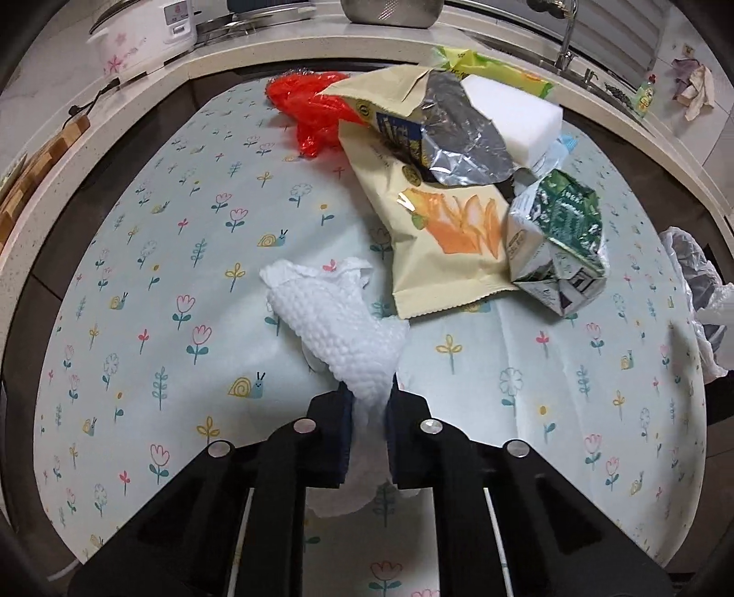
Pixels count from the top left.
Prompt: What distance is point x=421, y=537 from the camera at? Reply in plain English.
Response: It's roughly 3.9 inches from the lens.

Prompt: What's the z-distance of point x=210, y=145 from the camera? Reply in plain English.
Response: Close to 9.8 inches.

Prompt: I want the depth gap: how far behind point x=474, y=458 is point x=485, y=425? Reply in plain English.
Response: It's 2.5 inches farther away.

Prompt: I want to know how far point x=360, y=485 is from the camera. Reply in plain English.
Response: Depth: 4.2 inches.

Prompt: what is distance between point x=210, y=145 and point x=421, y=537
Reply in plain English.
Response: About 15.2 inches, straight-line.

